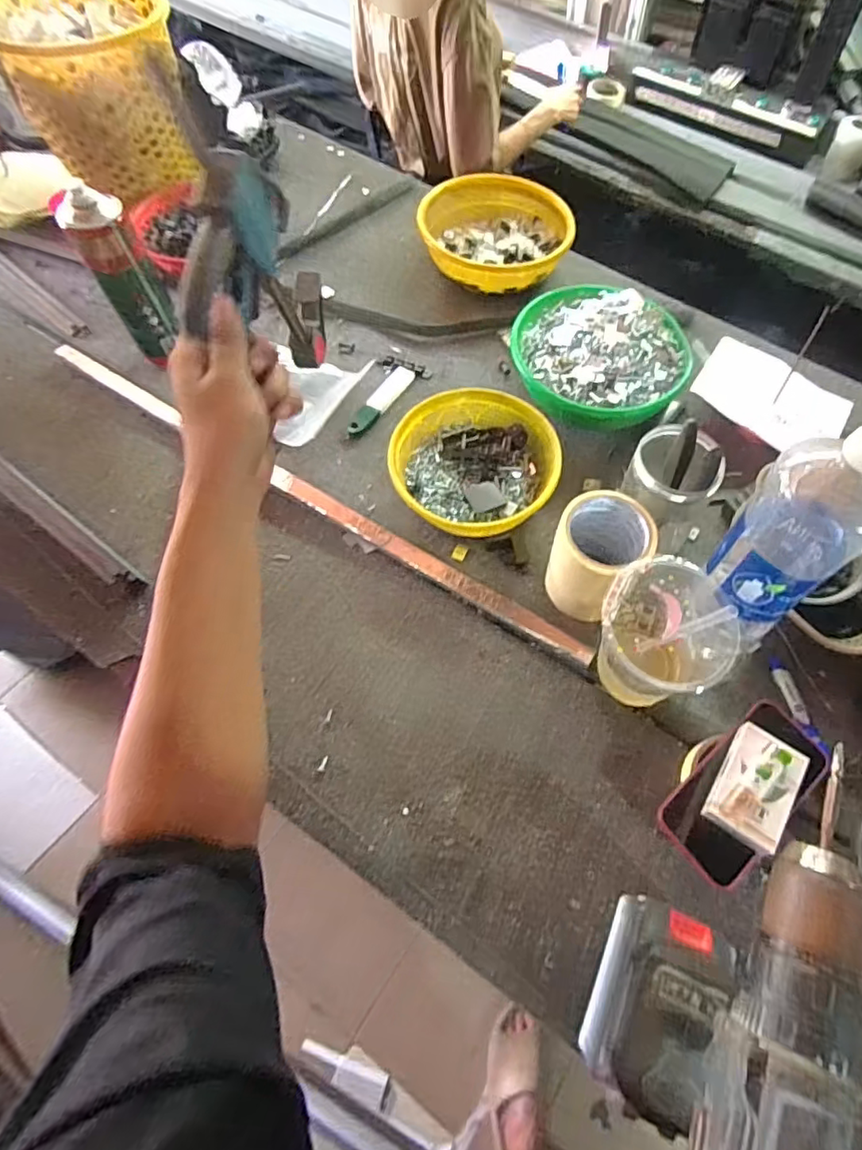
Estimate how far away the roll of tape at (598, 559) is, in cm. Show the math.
Edges: (635, 501), (551, 603)
Actual size parallel to the image plane: about 13.7 cm
Size in pixels = sqrt((635 - 551)^2 + (603 - 501)^2) = 132 px
Focal length: about 580 px
Distance = focal length * actual size / size in pixels = 580 * 13.7 / 132 = 60.2 cm
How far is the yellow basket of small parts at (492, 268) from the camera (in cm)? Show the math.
Edges: (418, 233), (575, 233)
Actual size parallel to the image plane: about 24.6 cm
Size in pixels = 575 - 418 = 157 px
Distance = focal length * actual size / size in pixels = 580 * 24.6 / 157 = 90.9 cm
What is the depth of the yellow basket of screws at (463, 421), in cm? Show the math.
Edges: (386, 464), (563, 464)
Actual size parallel to the image plane: about 20.8 cm
Size in pixels = 563 - 386 = 177 px
Distance = focal length * actual size / size in pixels = 580 * 20.8 / 177 = 68.2 cm
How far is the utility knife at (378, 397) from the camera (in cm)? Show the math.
Edges: (409, 368), (350, 437)
Actual size parallel to the image plane: about 12.1 cm
Size in pixels = sqrt((409 - 350)^2 + (437 - 368)^2) = 91 px
Distance = focal length * actual size / size in pixels = 580 * 12.1 / 91 = 77.1 cm
